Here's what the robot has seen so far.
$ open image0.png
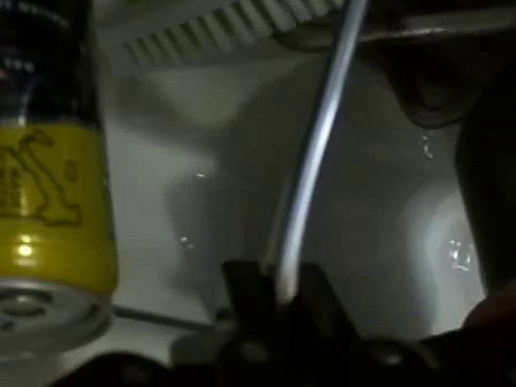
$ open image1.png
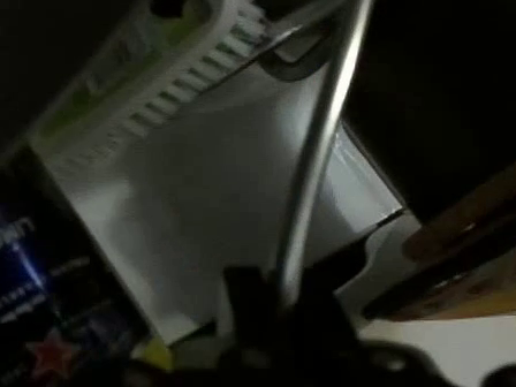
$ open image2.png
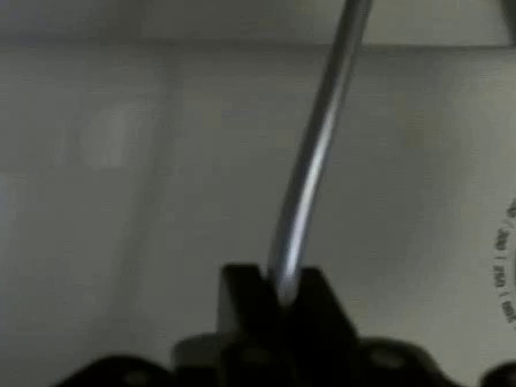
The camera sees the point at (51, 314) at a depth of 9.7 inches.
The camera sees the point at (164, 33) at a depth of 12.8 inches.
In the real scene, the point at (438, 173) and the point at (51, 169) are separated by 5.4 inches, point to point.
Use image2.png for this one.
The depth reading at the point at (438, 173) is 12.2 inches.
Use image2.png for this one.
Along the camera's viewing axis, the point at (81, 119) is 10.2 inches out.
